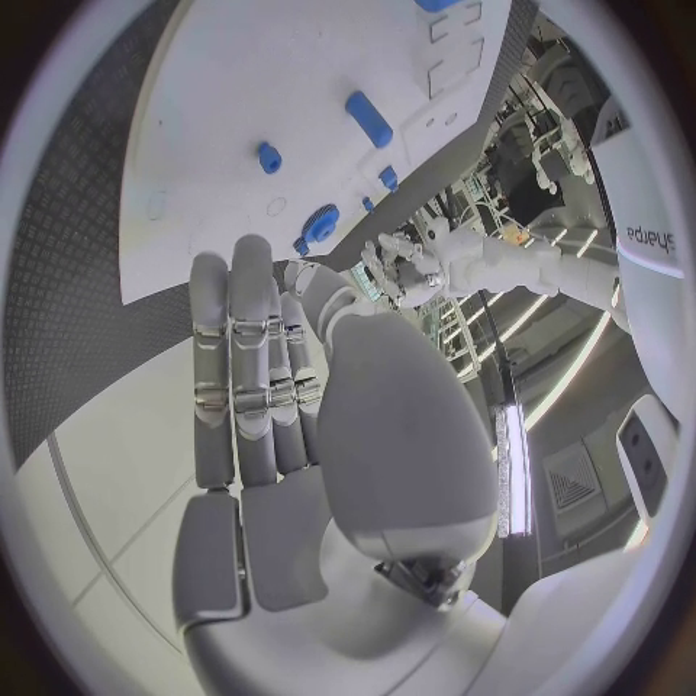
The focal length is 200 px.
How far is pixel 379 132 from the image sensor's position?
0.10 m

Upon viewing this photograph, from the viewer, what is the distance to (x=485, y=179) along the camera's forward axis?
205.6cm

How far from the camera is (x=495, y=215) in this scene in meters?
2.29

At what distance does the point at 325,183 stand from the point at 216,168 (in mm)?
127

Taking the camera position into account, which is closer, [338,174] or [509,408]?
[338,174]

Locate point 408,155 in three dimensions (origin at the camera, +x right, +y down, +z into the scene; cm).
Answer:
(9.8, -22.5, 22.5)

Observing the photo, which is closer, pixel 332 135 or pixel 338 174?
pixel 332 135

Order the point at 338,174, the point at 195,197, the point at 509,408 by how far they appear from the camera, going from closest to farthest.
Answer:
1. the point at 195,197
2. the point at 338,174
3. the point at 509,408

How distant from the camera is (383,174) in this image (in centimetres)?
22.7

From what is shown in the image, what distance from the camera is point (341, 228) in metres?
0.33

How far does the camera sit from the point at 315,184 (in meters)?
0.18

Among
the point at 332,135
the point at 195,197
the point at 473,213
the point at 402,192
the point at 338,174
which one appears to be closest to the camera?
the point at 195,197

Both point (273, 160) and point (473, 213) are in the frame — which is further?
point (473, 213)

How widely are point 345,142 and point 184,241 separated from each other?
0.528 feet

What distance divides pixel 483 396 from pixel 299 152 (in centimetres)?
320.4

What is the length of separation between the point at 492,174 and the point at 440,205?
256.0 cm

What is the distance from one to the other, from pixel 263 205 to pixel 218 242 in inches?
2.09

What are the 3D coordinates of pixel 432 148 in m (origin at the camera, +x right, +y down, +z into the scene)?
(0.150, -0.262, 0.237)

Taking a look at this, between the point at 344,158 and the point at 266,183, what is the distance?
0.09 meters

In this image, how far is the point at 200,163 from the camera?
82 mm

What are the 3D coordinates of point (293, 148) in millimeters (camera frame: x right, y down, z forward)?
(-38, -126, 122)

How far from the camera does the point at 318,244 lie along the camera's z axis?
0.33m

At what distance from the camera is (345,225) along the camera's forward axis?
0.34 meters
